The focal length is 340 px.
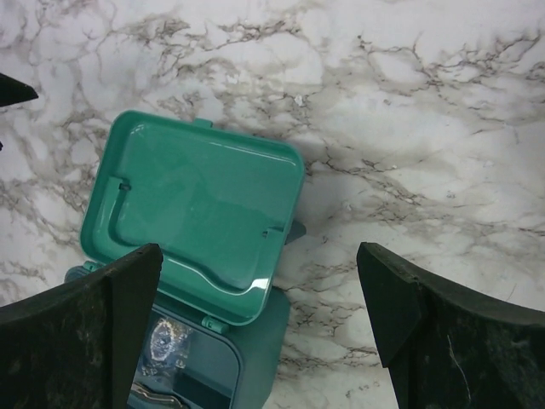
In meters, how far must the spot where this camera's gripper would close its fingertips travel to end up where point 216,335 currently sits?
0.159

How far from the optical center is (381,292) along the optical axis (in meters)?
0.118

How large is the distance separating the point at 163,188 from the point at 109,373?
26.2cm

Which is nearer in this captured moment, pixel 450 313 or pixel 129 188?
pixel 450 313

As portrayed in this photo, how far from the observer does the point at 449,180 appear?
1.018ft

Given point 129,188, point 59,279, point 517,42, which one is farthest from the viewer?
point 59,279

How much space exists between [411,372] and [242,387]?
225 millimetres

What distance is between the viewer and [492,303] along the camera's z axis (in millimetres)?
78

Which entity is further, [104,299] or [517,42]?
[517,42]

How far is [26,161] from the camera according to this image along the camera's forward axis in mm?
551

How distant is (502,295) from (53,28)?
0.666 meters

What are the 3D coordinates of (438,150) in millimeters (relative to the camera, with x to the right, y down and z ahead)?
(154, -52, 311)

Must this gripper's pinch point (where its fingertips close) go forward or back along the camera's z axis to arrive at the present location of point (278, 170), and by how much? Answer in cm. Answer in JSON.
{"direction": "forward", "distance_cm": 15.1}

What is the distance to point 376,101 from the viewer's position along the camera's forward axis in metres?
0.328

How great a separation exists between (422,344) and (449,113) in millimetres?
276

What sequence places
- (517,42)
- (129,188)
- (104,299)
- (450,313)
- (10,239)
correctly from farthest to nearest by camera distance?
(10,239)
(129,188)
(517,42)
(104,299)
(450,313)

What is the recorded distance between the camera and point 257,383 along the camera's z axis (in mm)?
330

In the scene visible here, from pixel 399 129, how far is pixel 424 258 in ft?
0.419

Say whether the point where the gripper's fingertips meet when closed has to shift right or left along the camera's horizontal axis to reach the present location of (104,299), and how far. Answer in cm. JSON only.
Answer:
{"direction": "left", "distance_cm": 4.3}

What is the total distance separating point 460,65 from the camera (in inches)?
11.67

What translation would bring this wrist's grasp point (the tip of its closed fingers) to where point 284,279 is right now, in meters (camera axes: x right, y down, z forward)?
(0.019, 0.067, 0.240)

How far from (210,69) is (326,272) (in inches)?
10.66

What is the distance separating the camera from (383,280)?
4.56 inches

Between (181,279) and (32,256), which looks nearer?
(181,279)

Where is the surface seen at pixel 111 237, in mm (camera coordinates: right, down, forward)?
(-170, 33, 350)

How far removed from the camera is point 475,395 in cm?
6.9

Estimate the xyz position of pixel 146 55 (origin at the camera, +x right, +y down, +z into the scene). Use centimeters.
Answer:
(-16.6, -19.4, 43.1)
